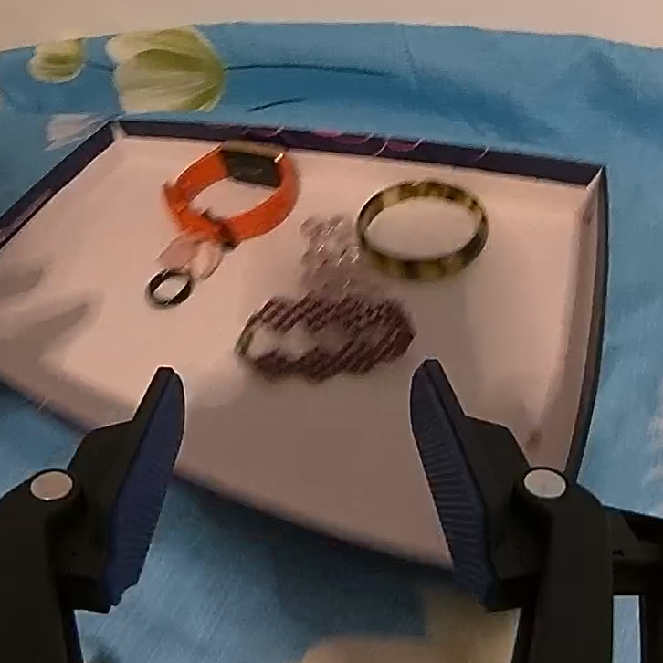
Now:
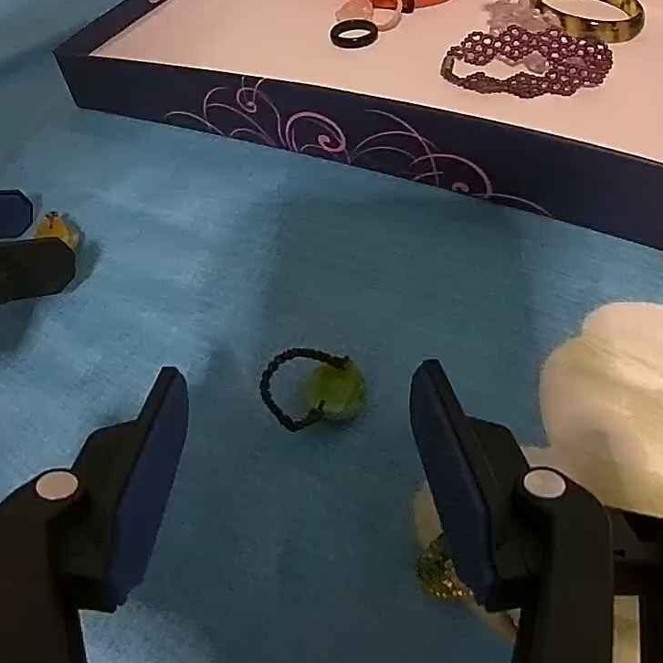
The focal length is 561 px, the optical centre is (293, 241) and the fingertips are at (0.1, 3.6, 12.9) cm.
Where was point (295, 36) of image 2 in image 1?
[120, 285]
